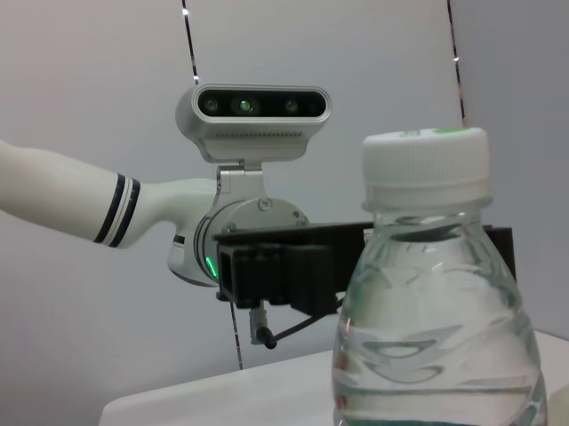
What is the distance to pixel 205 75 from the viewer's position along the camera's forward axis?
2.645ft

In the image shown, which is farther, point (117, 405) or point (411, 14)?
point (411, 14)

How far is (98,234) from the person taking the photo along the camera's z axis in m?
0.434

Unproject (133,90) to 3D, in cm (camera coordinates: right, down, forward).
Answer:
(-22.7, -18.1, 78.6)

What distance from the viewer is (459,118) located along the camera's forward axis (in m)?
0.865

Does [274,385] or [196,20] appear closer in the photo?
[274,385]

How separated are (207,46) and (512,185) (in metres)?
0.490

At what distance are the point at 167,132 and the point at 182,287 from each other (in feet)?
0.760

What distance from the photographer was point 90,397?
773mm

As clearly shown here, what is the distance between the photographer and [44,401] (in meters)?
0.760

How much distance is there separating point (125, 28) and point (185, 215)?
46.0cm

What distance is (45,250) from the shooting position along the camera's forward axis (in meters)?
0.759

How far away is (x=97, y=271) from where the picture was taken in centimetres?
77.5

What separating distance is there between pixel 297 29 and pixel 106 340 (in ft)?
1.774

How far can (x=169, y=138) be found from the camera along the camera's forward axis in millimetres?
796

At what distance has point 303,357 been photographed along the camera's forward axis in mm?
814

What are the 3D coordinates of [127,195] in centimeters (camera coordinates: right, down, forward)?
(-13.1, -1.5, 43.5)

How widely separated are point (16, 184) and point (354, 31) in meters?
0.587

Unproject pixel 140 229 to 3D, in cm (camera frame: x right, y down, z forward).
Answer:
(-12.4, 1.2, 44.4)

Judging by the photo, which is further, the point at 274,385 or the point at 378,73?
the point at 378,73

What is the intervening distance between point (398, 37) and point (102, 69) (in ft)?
1.473
